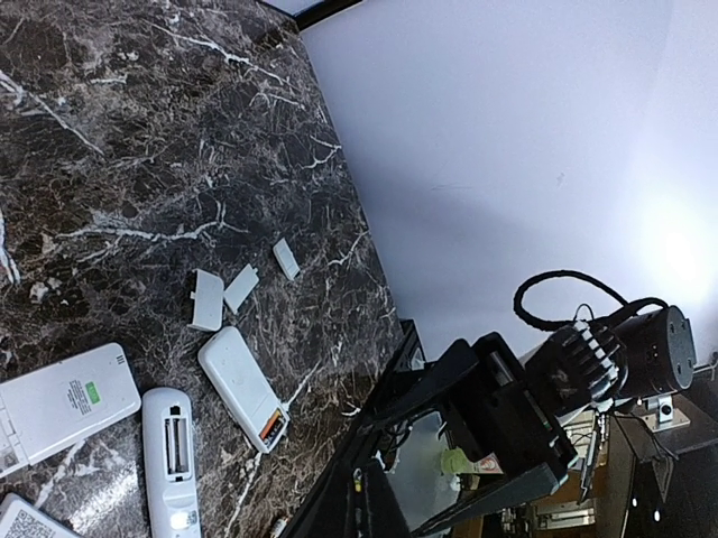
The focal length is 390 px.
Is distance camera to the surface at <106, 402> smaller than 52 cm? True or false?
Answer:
True
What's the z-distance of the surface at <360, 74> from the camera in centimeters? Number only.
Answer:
74.4
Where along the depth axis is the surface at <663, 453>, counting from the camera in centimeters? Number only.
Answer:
52.9
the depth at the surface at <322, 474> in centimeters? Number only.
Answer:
44.6
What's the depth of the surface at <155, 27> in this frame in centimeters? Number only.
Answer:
34.0
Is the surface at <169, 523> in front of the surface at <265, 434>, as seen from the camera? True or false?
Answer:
True
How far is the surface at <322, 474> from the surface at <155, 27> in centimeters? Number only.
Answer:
58.0
